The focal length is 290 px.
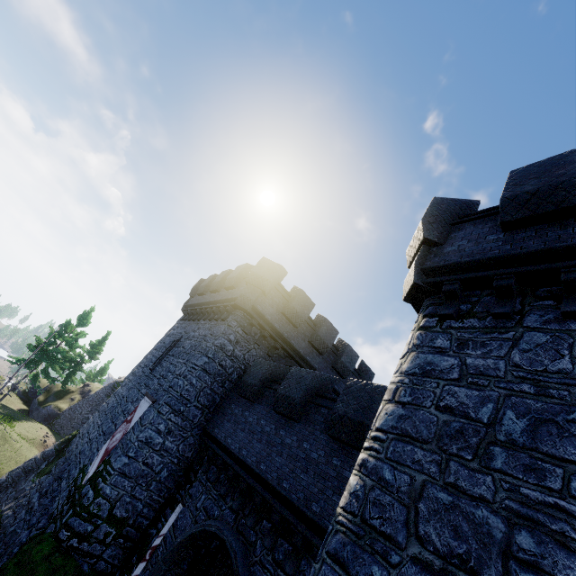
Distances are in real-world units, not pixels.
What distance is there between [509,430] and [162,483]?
13.5 meters

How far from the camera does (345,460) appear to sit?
7.87 meters

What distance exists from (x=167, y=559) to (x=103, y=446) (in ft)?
20.3

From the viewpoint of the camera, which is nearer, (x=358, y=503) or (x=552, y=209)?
(x=358, y=503)

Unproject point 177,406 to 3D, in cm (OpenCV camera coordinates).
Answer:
(-498, 535, 1302)

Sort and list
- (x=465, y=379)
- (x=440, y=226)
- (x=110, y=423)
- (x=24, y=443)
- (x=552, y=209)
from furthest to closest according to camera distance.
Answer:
(x=24, y=443) → (x=110, y=423) → (x=440, y=226) → (x=552, y=209) → (x=465, y=379)

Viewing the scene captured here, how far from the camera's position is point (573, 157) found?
19.4 ft

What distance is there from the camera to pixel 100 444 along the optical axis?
560 inches

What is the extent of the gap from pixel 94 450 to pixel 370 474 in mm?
15069

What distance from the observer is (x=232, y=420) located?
12500mm

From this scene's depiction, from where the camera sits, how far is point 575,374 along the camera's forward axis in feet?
13.5

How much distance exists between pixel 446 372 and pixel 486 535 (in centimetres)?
243

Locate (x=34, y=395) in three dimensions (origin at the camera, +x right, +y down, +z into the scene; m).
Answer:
(-33.54, 14.24, 38.12)

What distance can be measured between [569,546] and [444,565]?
1.36 m

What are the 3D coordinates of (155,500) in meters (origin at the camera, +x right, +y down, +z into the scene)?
(-5.60, 8.98, 12.15)

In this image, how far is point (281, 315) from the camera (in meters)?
16.2

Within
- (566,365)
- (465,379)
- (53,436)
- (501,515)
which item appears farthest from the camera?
(53,436)

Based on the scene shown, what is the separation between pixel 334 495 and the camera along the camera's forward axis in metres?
7.37

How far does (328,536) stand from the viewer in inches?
186

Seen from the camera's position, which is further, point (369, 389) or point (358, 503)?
point (369, 389)

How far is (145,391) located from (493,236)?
16.9 m

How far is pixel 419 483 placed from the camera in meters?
4.38

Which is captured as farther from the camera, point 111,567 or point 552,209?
point 111,567
